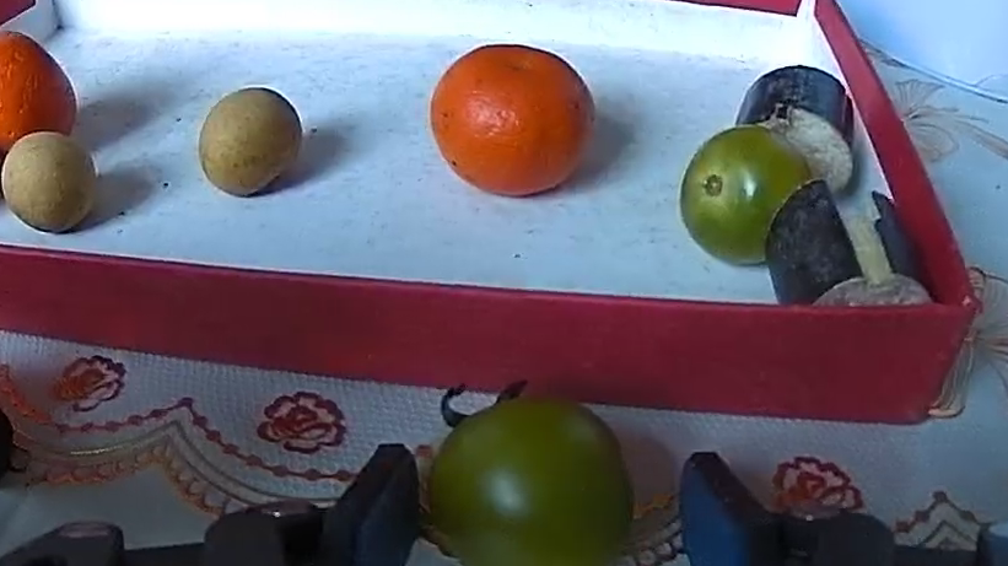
Horizontal position check: is the small round tan fruit near column 50, row 173 right or left of the green fruit near column 739, row 178 in the image?
Answer: Left
Where is the bigger orange near column 507, row 112 relative to the green fruit near column 739, row 178 in the image, left or right?
Answer: Left
Is the bigger orange near column 507, row 112 wider than what fits between fingers that open to 0.02 m? (Y/N)
Answer: Y
